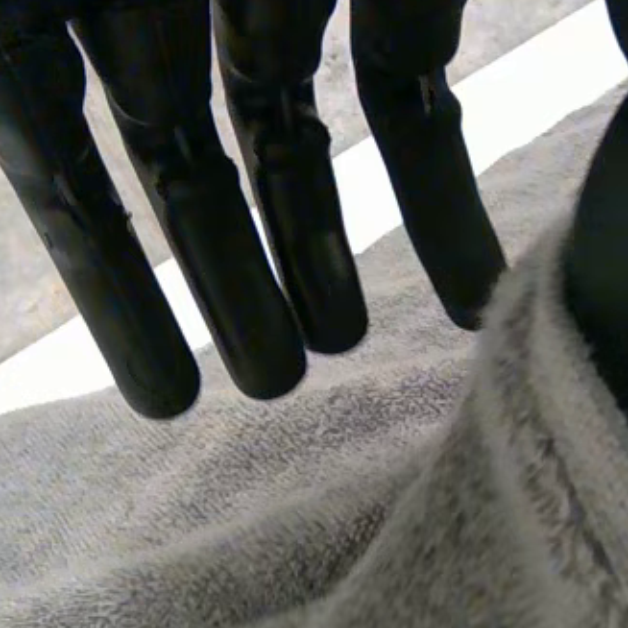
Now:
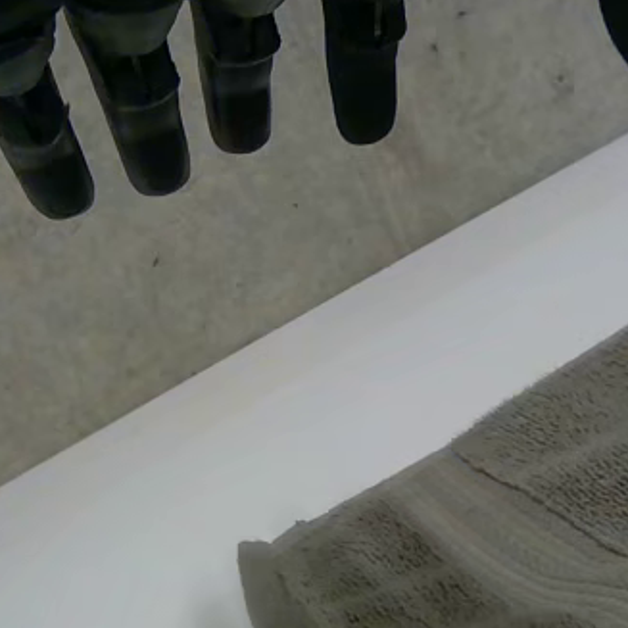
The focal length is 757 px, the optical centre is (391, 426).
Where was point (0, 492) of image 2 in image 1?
out of view
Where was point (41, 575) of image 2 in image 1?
out of view
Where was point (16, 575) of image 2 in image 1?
out of view
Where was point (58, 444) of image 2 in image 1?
out of view
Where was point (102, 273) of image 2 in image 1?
out of view
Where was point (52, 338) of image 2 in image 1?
out of view
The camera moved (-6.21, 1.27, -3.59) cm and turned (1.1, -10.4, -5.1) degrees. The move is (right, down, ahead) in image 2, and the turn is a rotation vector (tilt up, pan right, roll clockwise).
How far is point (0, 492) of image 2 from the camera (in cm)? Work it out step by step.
Same point in image 1: out of view, so can't triangulate
Estimated depth ~ 60.9 cm
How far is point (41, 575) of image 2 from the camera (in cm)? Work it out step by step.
Same point in image 1: out of view, so can't triangulate
Estimated depth ~ 42.1 cm
